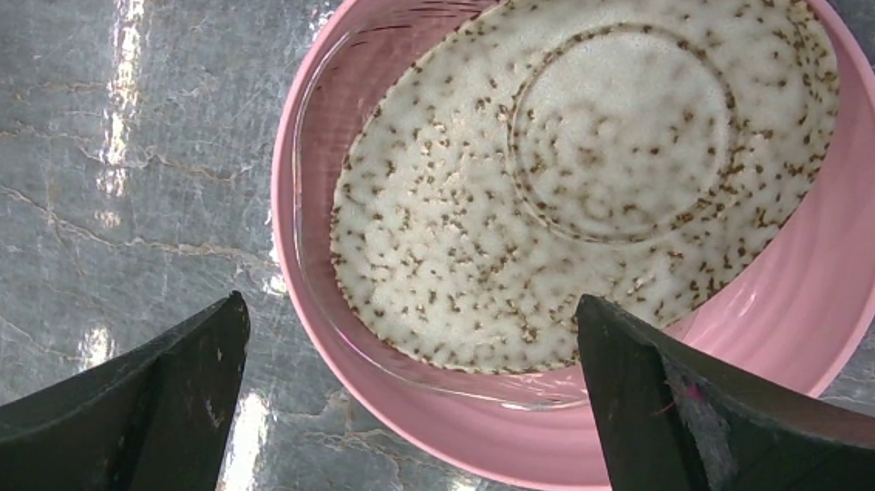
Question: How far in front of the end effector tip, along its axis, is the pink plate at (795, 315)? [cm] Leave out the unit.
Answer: 2.6

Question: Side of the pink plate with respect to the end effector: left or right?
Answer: right

